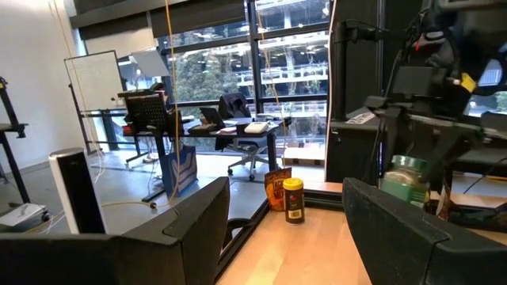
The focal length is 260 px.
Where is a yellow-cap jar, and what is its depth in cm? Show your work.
Location: (292, 200)
Edges: (293, 177), (294, 223)
Size in the image = √((294 − 293)² + (223 − 177)²) = 46 px
Physical size ≈ 11.5 cm
Depth = focal length × physical size ÷ size in the image = 260 × 11.5 ÷ 46 = 65.0 cm
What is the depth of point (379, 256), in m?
0.078
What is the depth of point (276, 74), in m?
3.441
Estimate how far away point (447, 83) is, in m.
0.294
